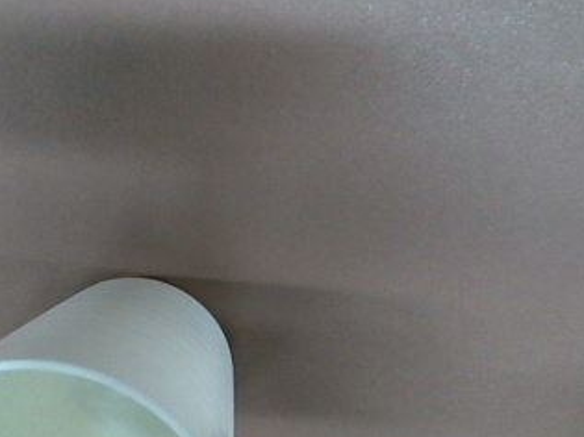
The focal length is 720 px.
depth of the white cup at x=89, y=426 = 210 mm.
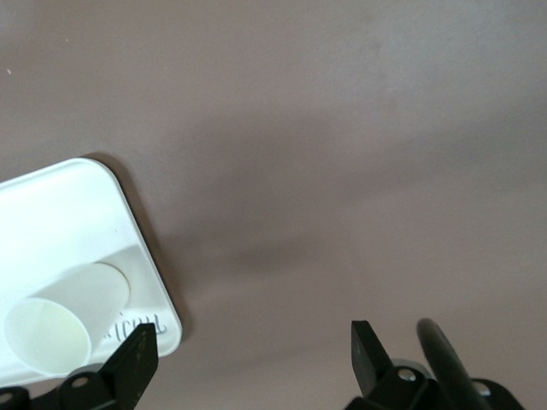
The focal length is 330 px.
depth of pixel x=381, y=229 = 297 mm.
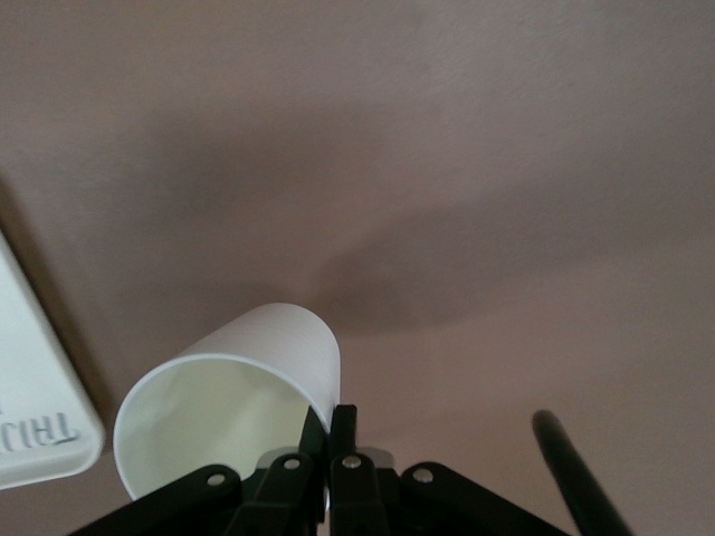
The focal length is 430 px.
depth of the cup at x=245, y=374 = 220 mm.
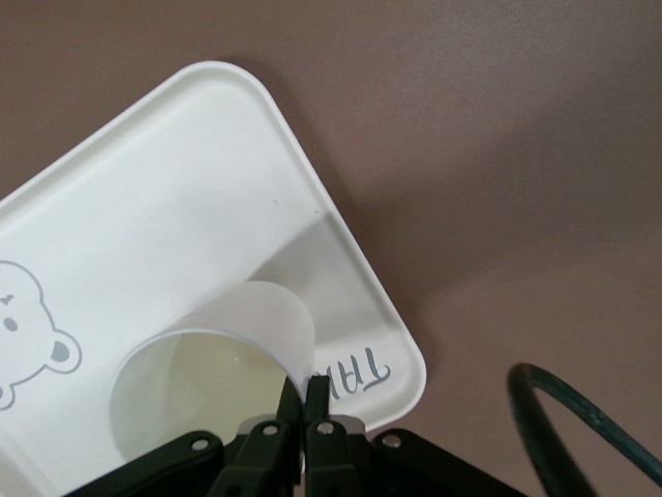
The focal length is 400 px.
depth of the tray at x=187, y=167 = 213 mm.
